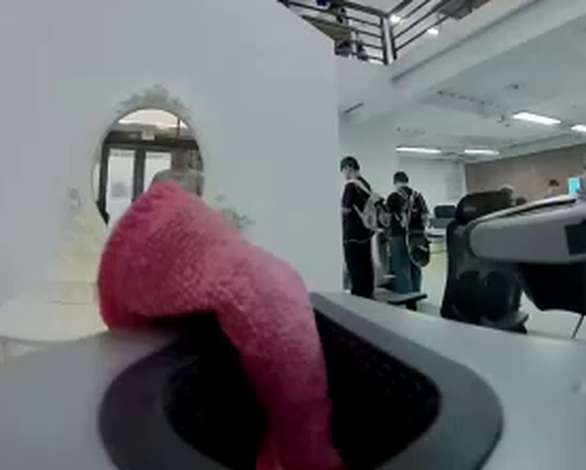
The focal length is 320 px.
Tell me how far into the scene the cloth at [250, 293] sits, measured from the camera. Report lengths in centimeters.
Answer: Its depth is about 8.0 cm.
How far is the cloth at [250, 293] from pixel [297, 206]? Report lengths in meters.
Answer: Roughly 1.528 m.
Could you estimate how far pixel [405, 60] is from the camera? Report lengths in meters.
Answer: Roughly 3.694 m from the viewpoint.
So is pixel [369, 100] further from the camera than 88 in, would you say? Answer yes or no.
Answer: yes
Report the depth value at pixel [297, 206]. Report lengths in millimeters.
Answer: Pixel [297, 206] sits about 1600 mm away.
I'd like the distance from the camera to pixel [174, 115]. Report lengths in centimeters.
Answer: Roughly 134.3 cm.
